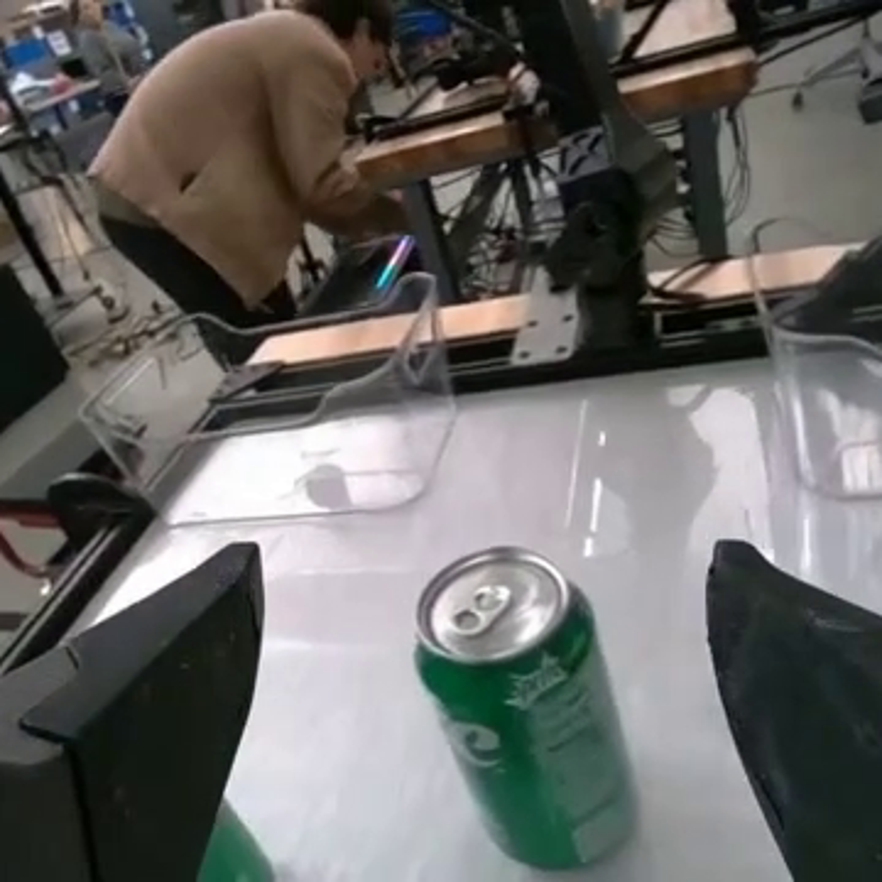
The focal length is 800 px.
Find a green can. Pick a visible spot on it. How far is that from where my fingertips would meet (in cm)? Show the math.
Where the fingertips would meet: pixel (490, 586), depth ≈ 11.0 cm
Green can: pixel (523, 711), depth ≈ 25.8 cm
Forward = object depth − fingertip depth = 25.8 − 11.0 = 14.8 cm
Right of the fingertips ≈ 2.4 cm
Down from the fingertips ≈ 6.7 cm
Total distance = √(forward² + right² + down²) = √(14.8² + 2.4² + 6.7²) = 16.4 cm
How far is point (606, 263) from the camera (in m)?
0.573
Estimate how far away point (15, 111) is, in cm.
420.2
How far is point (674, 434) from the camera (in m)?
0.542
